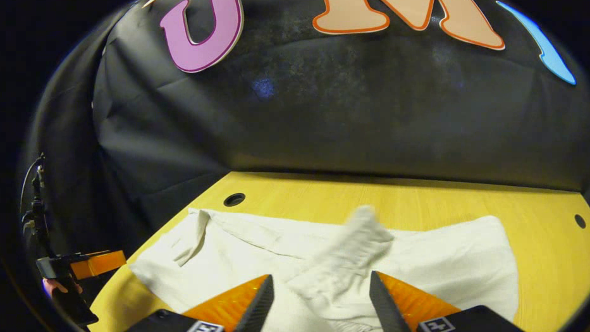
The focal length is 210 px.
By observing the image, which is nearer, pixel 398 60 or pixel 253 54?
pixel 398 60

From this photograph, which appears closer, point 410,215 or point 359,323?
point 359,323

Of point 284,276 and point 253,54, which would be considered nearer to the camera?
point 284,276

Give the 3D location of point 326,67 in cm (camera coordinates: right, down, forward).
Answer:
(4.7, -19.3, 30.7)

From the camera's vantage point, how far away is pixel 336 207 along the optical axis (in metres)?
0.355

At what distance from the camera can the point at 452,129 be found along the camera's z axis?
277 millimetres

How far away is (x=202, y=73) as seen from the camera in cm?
39.2

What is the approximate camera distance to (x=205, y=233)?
355 millimetres

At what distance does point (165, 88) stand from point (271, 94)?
0.320 metres

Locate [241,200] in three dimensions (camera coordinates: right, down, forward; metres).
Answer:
(-0.121, 0.084, 0.443)

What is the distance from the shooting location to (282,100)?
37.4 cm

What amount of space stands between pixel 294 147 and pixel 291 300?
33.3 cm

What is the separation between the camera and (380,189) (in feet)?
1.246

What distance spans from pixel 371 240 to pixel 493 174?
331mm

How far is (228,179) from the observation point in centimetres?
55.6

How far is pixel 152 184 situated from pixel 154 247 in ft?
1.022

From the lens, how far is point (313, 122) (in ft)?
1.253

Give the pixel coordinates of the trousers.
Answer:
[451, 257]
